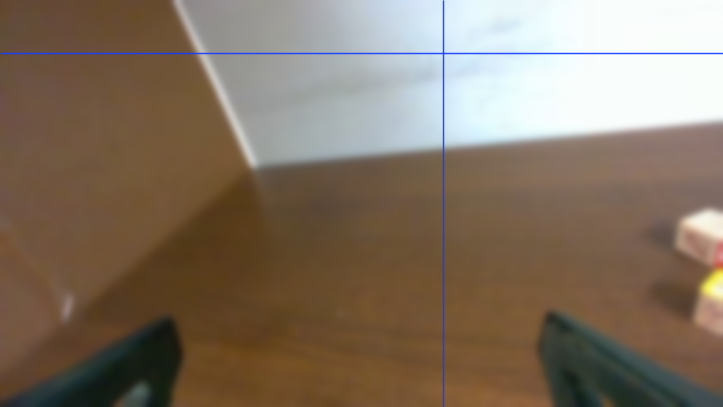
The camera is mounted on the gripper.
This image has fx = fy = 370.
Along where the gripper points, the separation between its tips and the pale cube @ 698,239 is 0.179 m.
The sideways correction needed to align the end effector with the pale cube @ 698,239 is 0.269 m right.
